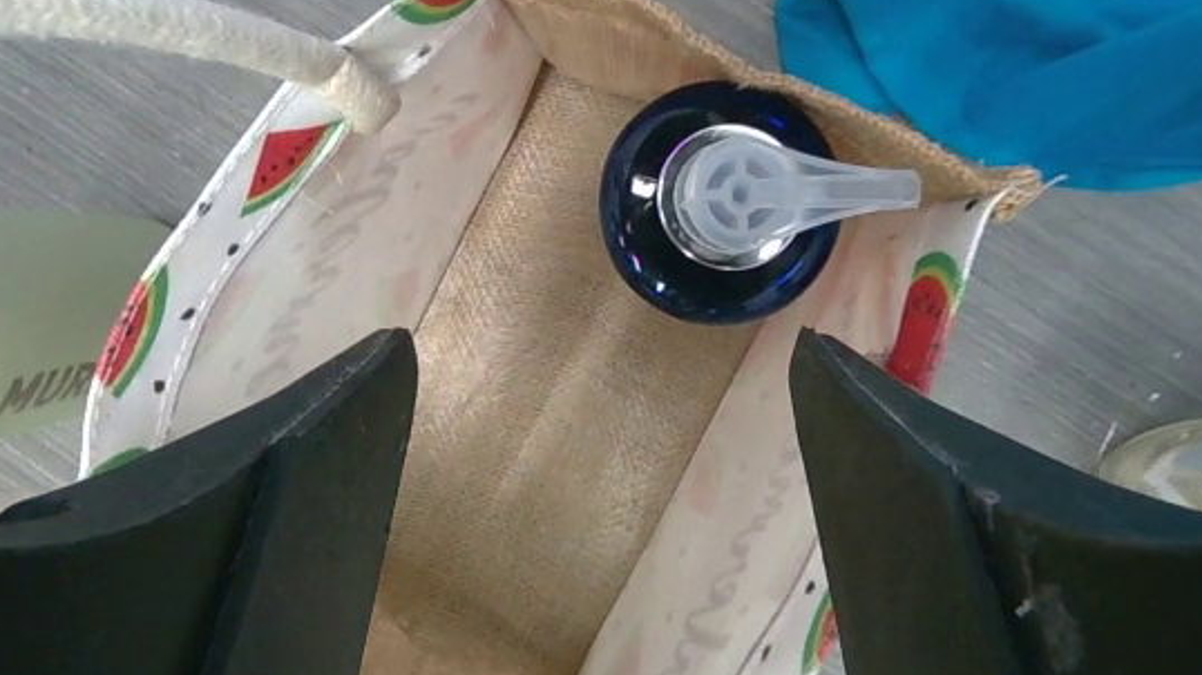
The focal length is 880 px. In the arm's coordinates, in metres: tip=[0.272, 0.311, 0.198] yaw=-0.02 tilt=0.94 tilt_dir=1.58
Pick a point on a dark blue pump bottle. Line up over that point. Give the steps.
Dark blue pump bottle: pixel (698, 291)
Where the gripper would land: (626, 326)
Offset right in the image: about 0.019 m
Offset up in the image: about 0.011 m
Image right, in the arm's axes = (cos(yaw), sin(yaw)) = (cos(-0.02), sin(-0.02)) = (1.000, -0.020)
Image up, in the arm's axes = (-sin(yaw), cos(yaw)) = (0.020, 1.000)
Move = offset right * image right + offset up * image up = 0.019 * (1.000, -0.020) + 0.011 * (0.020, 1.000) = (0.019, 0.011) m
Target = tip + move = (0.272, 0.311) + (0.019, 0.011) = (0.291, 0.322) m
Length of the move = sqrt(0.019^2 + 0.011^2) = 0.022 m
Lined up before moving (within 0.02 m)? 0.022 >= 0.02, so no
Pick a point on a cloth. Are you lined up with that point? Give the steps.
Cloth: pixel (1100, 7)
Where the gripper would land: (626, 326)
Offset right in the image: about 0.171 m
Offset up in the image: about 0.113 m
Image right, in the arm's axes = (cos(yaw), sin(yaw)) = (cos(-0.02), sin(-0.02)) = (1.000, -0.020)
Image up, in the arm's axes = (-sin(yaw), cos(yaw)) = (0.020, 1.000)
Move = offset right * image right + offset up * image up = 0.171 * (1.000, -0.020) + 0.113 * (0.020, 1.000) = (0.173, 0.110) m
Target = tip + move = (0.272, 0.311) + (0.173, 0.110) = (0.445, 0.421) m
Length of the move = sqrt(0.173^2 + 0.110^2) = 0.205 m
Lined up (within 0.02 m)? 0.205 >= 0.02, so no
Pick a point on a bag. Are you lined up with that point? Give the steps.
Bag: pixel (604, 600)
Where the gripper would land: (626, 326)
Offset right in the image: about -0.009 m
Offset up in the image: about -0.102 m
Image right, in the arm's axes = (cos(yaw), sin(yaw)) = (cos(-0.02), sin(-0.02)) = (1.000, -0.020)
Image up, in the arm's axes = (-sin(yaw), cos(yaw)) = (0.020, 1.000)
Move = offset right * image right + offset up * image up = -0.009 * (1.000, -0.020) + (-0.102) * (0.020, 1.000) = (-0.011, -0.102) m
Target = tip + move = (0.272, 0.311) + (-0.011, -0.102) = (0.261, 0.209) m
Length of the move = sqrt((-0.011)^2 + (-0.102)^2) = 0.103 m
Lined up (within 0.02 m)? 0.103 >= 0.02, so no
